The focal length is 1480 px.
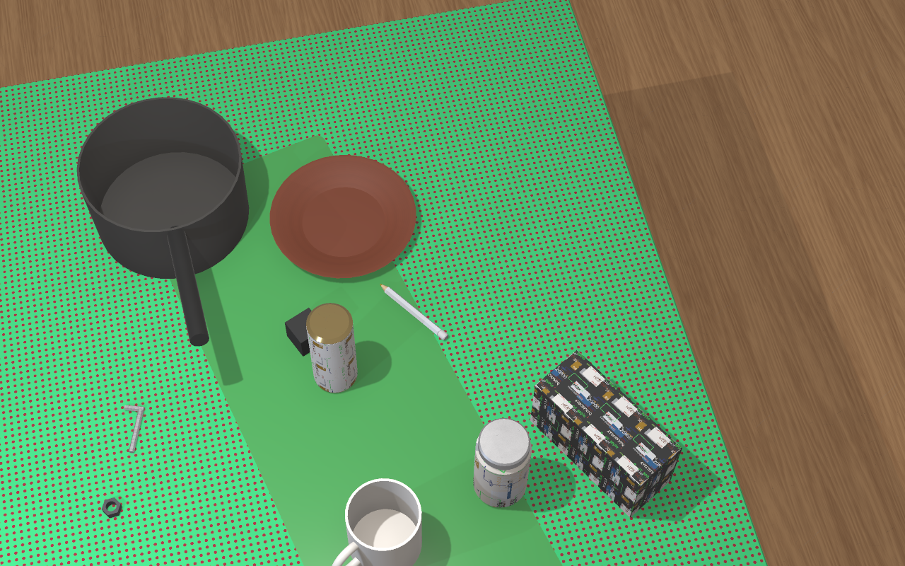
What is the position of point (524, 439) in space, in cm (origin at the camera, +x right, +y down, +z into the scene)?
(7.9, 17.1, 161.9)

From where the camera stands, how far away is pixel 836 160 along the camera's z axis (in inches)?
118.74

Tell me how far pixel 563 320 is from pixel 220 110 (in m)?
0.551

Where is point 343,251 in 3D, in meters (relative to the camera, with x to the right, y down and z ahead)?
(-0.138, -0.040, 1.875)

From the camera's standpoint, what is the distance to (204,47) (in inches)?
123.67

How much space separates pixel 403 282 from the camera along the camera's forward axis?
185.8cm

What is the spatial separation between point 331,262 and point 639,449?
470 millimetres

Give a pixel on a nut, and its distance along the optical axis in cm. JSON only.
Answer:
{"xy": [109, 503], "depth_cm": 170.0}

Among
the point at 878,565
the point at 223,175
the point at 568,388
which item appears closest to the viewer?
the point at 568,388

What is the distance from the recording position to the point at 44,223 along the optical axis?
189.6 centimetres

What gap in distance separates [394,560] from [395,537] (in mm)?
65

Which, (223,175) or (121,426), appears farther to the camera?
(223,175)

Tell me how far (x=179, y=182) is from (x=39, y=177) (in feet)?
0.607

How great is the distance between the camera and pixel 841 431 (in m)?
2.713

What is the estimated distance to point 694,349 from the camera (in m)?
2.795

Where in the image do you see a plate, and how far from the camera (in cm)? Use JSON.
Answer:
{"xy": [343, 216], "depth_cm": 190.1}

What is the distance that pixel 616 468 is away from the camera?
164.5cm

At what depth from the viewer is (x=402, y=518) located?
5.568 feet
